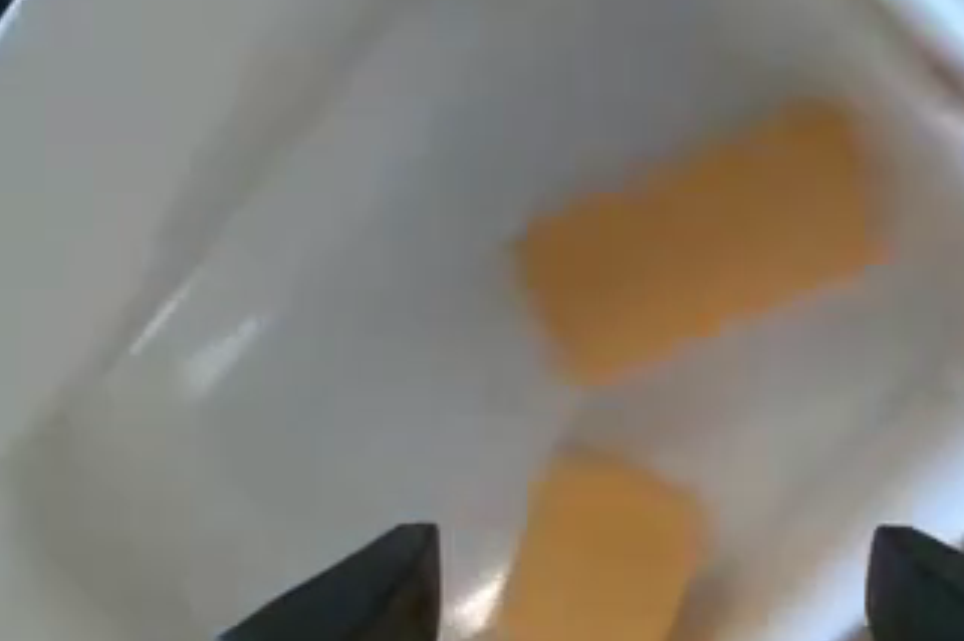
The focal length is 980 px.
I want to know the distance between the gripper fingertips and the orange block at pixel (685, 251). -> 3.3 inches
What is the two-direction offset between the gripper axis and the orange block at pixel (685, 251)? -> right: 0.3 inches; up: 0.8 inches
